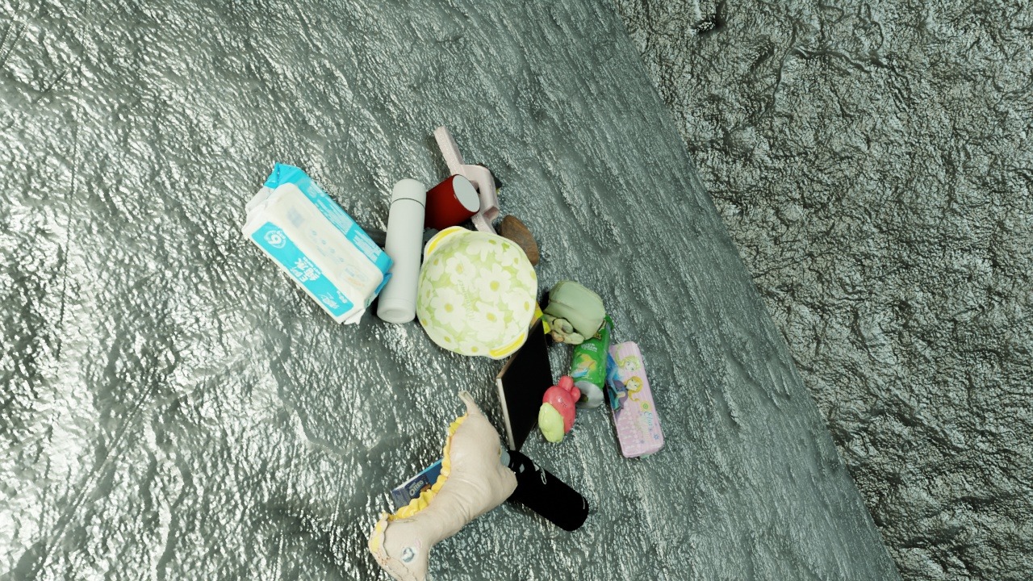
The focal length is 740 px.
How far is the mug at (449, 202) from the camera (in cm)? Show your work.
Edges: (453, 174), (453, 226)
Real span across the view ≈ 8.5 cm
Span in pixels = 226 − 174 = 52 px
Distance = focal length × real span / span in pixels = 740 × 8.5 / 52 = 121.0 cm
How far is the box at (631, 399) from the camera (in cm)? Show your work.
Edges: (617, 343), (645, 455)
Real span across the view ≈ 23.6 cm
Span in pixels = √((645 − 617)² + (455 − 343)²) = 115 px
Distance = focal length × real span / span in pixels = 740 × 23.6 / 115 = 151.9 cm
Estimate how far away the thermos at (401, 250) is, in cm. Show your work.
Edges: (410, 179), (395, 323)
Real span across the view ≈ 21.1 cm
Span in pixels = √((410 − 395)² + (323 − 179)²) = 145 px
Distance = focal length × real span / span in pixels = 740 × 21.1 / 145 = 107.7 cm
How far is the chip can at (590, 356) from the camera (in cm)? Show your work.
Edges: (606, 315), (596, 407)
Real span across the view ≈ 17.9 cm
Span in pixels = √((606 − 596)² + (407 − 315)²) = 93 px
Distance = focal length × real span / span in pixels = 740 × 17.9 / 93 = 142.4 cm
